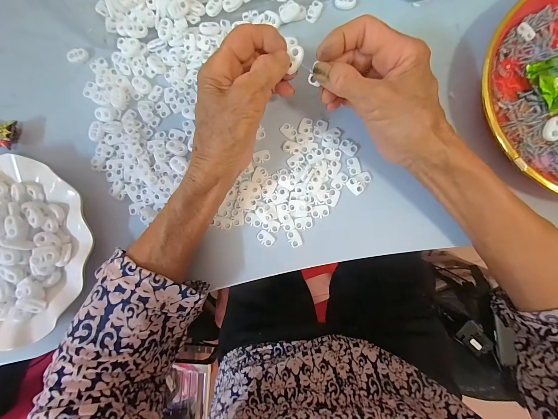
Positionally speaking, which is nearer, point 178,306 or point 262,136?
point 178,306

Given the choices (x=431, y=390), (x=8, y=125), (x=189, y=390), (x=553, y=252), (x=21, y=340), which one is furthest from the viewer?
(x=189, y=390)

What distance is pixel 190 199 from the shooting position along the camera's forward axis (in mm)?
207

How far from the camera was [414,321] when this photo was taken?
1.417ft

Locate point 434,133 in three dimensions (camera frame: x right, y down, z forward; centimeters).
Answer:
(11.3, -5.5, 18.4)

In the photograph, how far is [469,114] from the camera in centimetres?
25.8

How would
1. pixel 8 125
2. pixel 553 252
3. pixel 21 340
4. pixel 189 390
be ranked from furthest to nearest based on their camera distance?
pixel 189 390
pixel 8 125
pixel 21 340
pixel 553 252

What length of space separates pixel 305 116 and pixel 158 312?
0.771 ft

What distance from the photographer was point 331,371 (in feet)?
1.07

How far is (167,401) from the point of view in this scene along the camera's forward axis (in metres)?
0.74

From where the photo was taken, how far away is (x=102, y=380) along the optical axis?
199mm

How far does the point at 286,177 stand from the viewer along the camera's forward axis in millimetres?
261

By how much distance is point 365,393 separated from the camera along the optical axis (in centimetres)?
30.0

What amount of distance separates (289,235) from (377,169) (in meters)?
0.11

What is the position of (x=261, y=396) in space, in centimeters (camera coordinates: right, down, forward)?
(-2.2, 23.3, 31.7)

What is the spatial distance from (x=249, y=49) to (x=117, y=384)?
0.29 metres

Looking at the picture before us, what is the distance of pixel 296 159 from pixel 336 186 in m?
0.05

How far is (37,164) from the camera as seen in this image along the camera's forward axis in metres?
0.25

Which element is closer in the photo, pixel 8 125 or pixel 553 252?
pixel 553 252

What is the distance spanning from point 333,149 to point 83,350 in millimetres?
281

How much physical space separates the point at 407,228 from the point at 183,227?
0.21m

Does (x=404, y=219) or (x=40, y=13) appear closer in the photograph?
(x=404, y=219)

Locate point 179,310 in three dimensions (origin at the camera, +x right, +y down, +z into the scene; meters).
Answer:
(-0.089, 0.091, 0.227)
